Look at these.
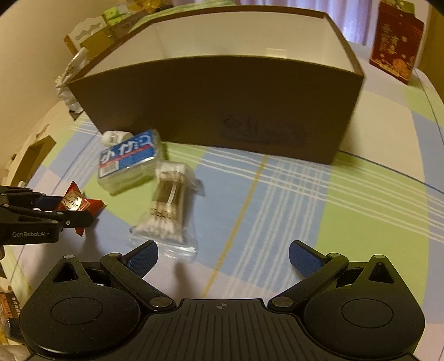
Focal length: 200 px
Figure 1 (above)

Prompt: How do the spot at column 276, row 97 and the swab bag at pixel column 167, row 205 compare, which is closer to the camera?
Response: spot at column 276, row 97

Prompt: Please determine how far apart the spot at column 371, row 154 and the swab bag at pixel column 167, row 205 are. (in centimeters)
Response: 24.5

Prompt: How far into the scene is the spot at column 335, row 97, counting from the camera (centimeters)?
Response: 13.6

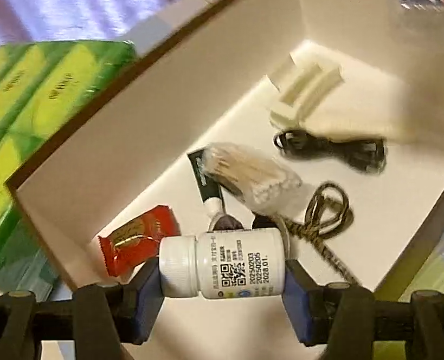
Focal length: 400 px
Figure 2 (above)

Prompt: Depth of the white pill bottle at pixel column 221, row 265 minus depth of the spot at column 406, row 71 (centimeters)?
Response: -22.2

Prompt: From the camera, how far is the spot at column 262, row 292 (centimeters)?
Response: 14.2

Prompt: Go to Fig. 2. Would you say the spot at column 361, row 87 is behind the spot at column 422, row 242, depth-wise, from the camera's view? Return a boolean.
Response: True

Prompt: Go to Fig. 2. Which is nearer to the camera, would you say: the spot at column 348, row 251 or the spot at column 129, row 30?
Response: spot at column 348, row 251

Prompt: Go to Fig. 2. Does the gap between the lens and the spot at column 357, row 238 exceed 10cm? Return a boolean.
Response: True

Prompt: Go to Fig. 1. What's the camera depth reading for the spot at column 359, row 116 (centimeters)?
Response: 24.0

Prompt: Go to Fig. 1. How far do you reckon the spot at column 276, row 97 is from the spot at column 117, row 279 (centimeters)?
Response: 16.8

